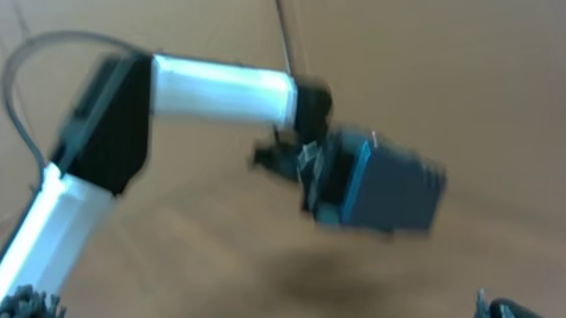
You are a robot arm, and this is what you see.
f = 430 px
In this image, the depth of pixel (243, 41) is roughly 109.2 cm.
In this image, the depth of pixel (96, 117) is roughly 37.3 cm.
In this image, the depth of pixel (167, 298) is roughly 69.4 cm.
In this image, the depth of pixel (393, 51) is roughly 81.1 cm.
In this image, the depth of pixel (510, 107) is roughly 66.0 cm.
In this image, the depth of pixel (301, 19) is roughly 100.5 cm.
